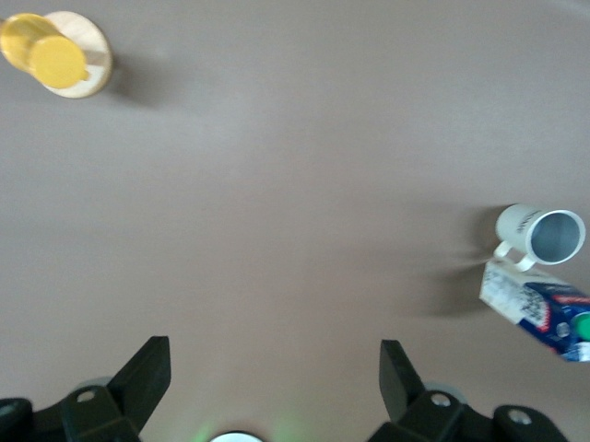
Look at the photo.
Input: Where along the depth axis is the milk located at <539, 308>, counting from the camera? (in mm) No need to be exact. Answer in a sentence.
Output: The depth of the milk located at <539, 308> is 497 mm.
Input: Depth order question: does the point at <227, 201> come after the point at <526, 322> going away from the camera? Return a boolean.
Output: true
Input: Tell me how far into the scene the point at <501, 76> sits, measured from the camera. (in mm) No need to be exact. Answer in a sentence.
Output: From where the picture was taken, the point at <501, 76> is about 575 mm away.
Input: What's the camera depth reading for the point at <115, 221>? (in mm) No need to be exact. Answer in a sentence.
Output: The distance from the camera to the point at <115, 221> is 636 mm.
